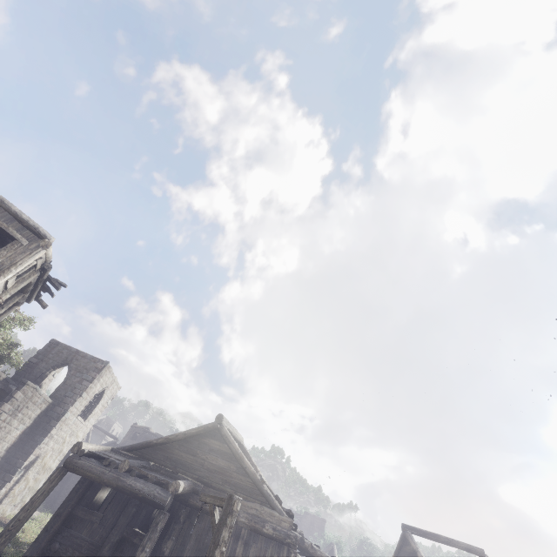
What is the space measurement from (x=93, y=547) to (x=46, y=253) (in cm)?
1185

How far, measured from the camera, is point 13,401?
740 inches

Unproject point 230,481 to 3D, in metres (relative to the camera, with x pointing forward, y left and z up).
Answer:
(12.38, 2.15, -9.04)

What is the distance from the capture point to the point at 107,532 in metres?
11.0

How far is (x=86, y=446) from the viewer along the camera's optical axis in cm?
1153

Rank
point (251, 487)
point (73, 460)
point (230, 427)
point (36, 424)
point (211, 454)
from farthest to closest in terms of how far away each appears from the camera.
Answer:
1. point (36, 424)
2. point (230, 427)
3. point (211, 454)
4. point (251, 487)
5. point (73, 460)

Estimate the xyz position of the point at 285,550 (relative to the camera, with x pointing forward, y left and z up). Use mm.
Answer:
(10766, -252, -10513)

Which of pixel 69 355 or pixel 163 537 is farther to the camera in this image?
pixel 69 355

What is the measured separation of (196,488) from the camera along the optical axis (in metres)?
12.1

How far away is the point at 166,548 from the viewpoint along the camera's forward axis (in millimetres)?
10492

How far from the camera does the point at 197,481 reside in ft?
40.7

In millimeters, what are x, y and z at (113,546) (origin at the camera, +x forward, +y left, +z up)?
(10531, 6236, -10120)

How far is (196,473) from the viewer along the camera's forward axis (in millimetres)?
12625

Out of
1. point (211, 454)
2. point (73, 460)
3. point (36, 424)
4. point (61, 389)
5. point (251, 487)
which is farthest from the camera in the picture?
point (61, 389)

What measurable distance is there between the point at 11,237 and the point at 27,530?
2228 cm

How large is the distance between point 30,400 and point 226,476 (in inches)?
687

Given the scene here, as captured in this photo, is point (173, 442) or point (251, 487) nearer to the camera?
point (251, 487)

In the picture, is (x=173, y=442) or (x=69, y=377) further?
(x=69, y=377)

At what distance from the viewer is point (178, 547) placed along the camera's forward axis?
10.8 metres

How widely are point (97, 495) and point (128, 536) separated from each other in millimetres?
3286

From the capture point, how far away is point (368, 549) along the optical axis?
212ft

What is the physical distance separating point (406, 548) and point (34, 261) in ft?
89.3

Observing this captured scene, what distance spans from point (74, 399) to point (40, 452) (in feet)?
12.9
